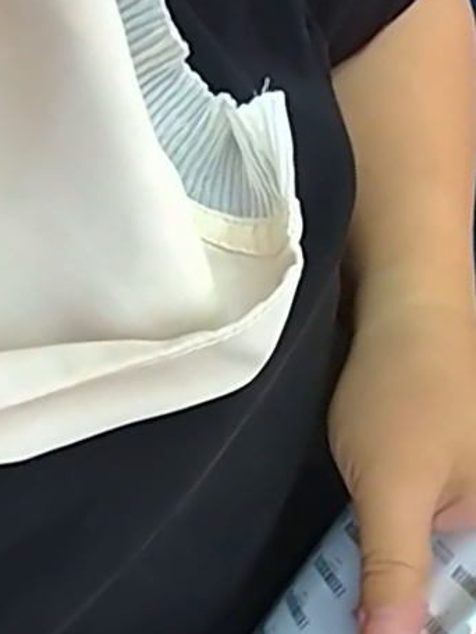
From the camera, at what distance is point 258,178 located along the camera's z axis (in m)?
0.19

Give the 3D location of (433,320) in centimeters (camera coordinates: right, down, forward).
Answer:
(6.3, 0.1, 25.2)

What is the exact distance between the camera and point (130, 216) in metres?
0.16

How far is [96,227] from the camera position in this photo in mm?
163

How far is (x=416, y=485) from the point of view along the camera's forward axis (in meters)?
0.22

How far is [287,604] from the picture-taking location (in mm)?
261

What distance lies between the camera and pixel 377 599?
8.34 inches

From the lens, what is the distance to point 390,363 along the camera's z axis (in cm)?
24.0

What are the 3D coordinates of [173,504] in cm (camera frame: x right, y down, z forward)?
(-1.6, 4.6, 19.2)

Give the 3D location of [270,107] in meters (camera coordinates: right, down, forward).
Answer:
(0.008, -0.045, 0.184)

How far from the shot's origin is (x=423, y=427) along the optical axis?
0.23m

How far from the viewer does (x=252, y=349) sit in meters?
0.17

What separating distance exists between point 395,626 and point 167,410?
3.58 inches

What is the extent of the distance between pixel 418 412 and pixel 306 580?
0.250ft
